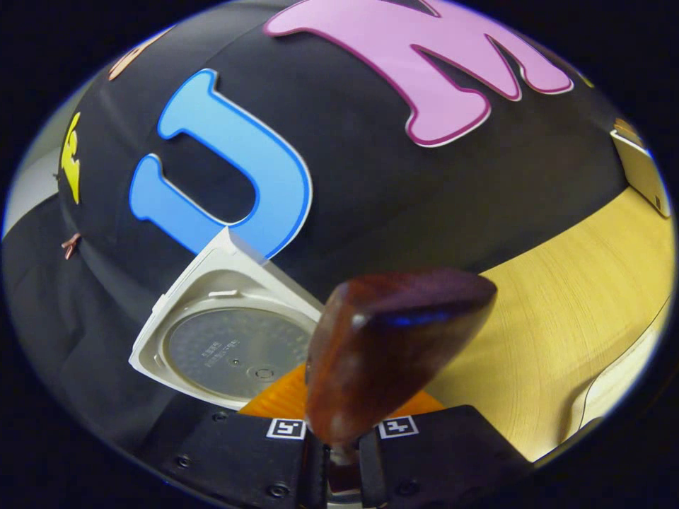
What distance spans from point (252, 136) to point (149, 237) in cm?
29.9

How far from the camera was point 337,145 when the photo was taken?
0.233 metres

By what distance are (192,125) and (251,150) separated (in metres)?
0.103

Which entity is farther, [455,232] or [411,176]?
[455,232]

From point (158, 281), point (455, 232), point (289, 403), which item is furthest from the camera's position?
point (158, 281)

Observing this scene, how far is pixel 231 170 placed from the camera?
0.254 metres

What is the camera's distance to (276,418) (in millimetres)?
65

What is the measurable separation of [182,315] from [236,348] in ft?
0.210

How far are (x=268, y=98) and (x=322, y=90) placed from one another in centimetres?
6.2

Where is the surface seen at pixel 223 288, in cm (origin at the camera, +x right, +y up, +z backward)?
(-9.2, -3.0, -16.3)

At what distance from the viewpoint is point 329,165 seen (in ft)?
0.821

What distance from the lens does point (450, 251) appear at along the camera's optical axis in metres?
0.360

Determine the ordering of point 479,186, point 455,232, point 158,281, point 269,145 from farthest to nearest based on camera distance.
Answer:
point 158,281 > point 455,232 > point 479,186 > point 269,145

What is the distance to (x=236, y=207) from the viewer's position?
29.3cm

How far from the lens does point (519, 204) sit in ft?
0.894

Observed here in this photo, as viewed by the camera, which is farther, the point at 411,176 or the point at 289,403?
the point at 411,176

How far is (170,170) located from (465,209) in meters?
0.440

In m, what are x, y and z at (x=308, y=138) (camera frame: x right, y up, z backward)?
(-0.034, 0.150, -0.226)

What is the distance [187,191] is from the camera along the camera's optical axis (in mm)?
272

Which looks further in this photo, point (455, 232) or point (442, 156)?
point (455, 232)

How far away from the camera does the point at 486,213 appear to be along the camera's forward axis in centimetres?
29.3

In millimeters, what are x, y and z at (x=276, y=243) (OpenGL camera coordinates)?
(-94, 19, -330)

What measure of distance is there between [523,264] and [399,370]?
501mm
